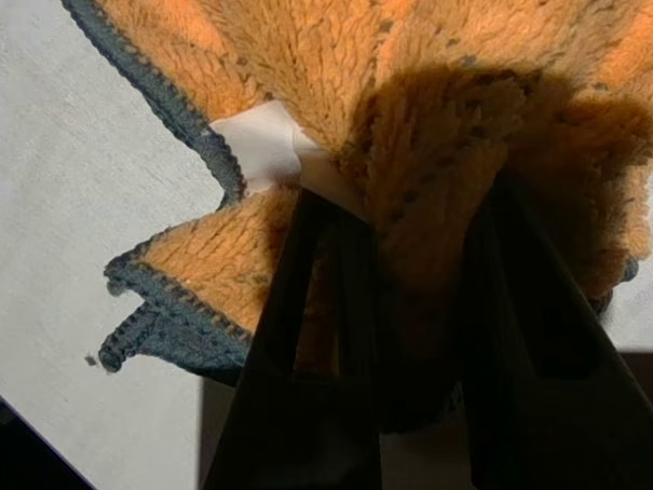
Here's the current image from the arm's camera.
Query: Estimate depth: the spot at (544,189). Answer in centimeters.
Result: approx. 11.5 centimeters
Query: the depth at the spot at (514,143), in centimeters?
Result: approx. 10.8 centimeters
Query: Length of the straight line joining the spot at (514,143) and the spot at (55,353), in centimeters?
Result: approx. 12.8 centimeters
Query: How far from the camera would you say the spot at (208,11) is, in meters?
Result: approx. 0.111 meters
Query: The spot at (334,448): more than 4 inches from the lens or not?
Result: no
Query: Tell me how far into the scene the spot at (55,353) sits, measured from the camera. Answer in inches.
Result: approx. 7.0 inches
